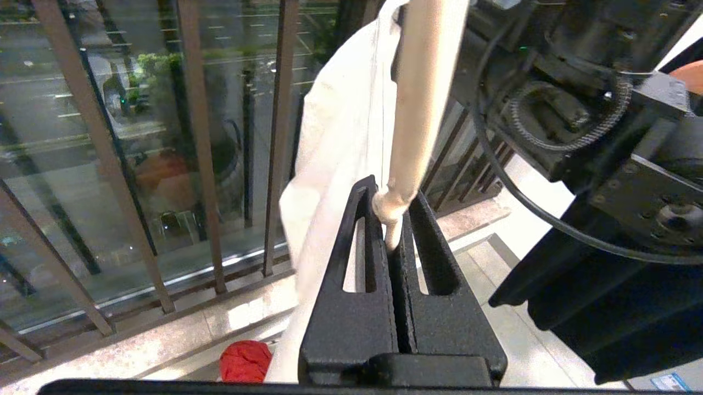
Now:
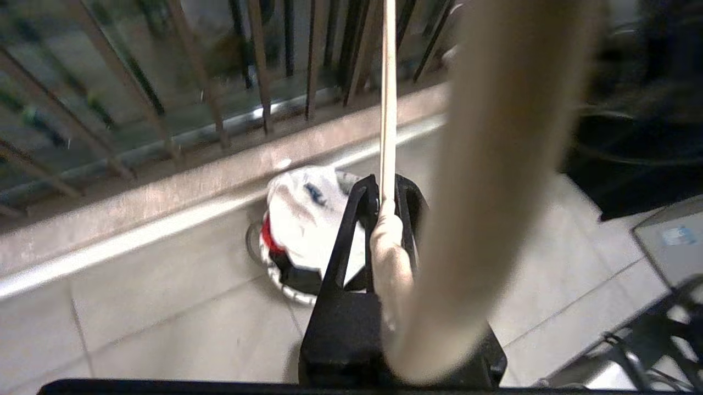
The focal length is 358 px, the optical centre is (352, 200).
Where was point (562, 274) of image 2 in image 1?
out of view
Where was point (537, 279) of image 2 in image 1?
out of view
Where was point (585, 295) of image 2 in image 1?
out of view
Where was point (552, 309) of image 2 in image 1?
out of view
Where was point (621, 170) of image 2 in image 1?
[607, 328]
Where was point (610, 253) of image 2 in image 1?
out of view
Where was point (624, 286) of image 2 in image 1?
out of view
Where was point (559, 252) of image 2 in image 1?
out of view
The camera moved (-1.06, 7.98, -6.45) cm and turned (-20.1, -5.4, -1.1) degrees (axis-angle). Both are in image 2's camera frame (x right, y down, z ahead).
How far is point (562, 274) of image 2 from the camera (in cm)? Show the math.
In image 1: out of view, so can't triangulate
Depth ≈ 129.9 cm
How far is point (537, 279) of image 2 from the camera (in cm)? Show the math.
In image 1: out of view, so can't triangulate
Depth ≈ 127.1 cm
